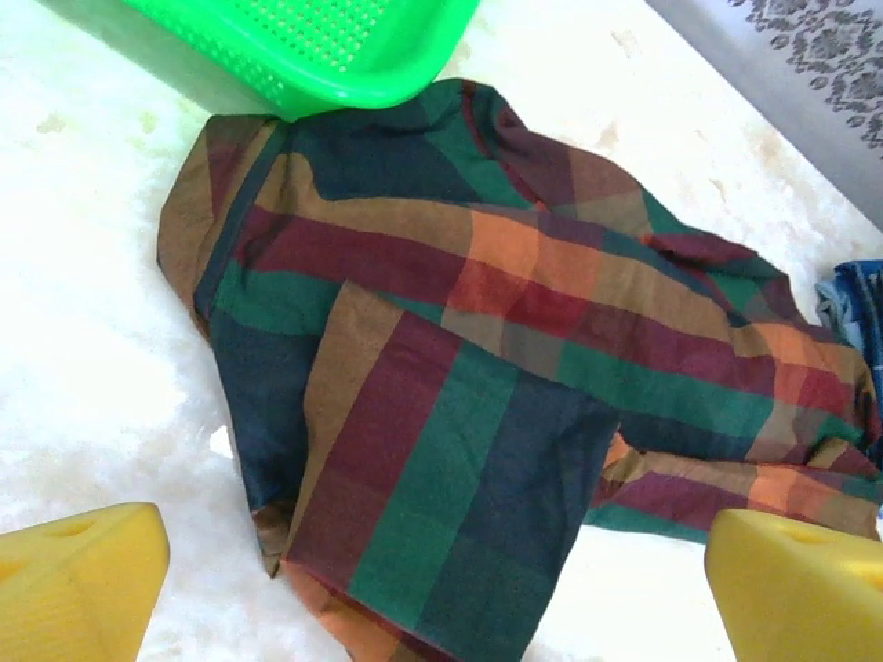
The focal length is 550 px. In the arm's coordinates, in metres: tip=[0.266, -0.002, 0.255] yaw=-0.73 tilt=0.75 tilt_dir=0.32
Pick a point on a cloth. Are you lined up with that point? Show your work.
Cloth: at (436, 295)
Where the gripper would land if lowered vertically: (264, 464)
Error right in the image ≈ 0.098 m
Error up in the image ≈ 0.101 m
Image right, in the arm's axes = (cos(yaw), sin(yaw)) = (cos(-0.73), sin(-0.73)) = (0.745, -0.667)
Image up, in the arm's axes = (-sin(yaw), cos(yaw)) = (0.667, 0.745)
Move = error right × image right + error up × image up = 0.098 × (0.745, -0.667) + 0.101 × (0.667, 0.745) = (0.140, 0.010) m
New position = tip + move = (0.266, -0.002) + (0.140, 0.010) = (0.406, 0.008) m
Distance to move = √(0.140² + 0.010²) = 0.140 m
Lined up (within 0.02 m)? 0.140 ≥ 0.02, so no
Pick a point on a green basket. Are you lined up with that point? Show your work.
Green basket: at (400, 37)
Where the gripper would land if lowered vertically: (264, 464)
Error right in the image ≈ 0.062 m
Error up in the image ≈ 0.256 m
Image right, in the arm's axes = (cos(yaw), sin(yaw)) = (cos(-0.73), sin(-0.73)) = (0.745, -0.667)
Image up, in the arm's axes = (-sin(yaw), cos(yaw)) = (0.667, 0.745)
Move = error right × image right + error up × image up = 0.062 × (0.745, -0.667) + 0.256 × (0.667, 0.745) = (0.217, 0.149) m
New position = tip + move = (0.266, -0.002) + (0.217, 0.149) = (0.483, 0.147) m
Distance to move = √(0.217² + 0.149²) = 0.263 m
Lined up (within 0.02 m)? 0.263 ≥ 0.02, so no
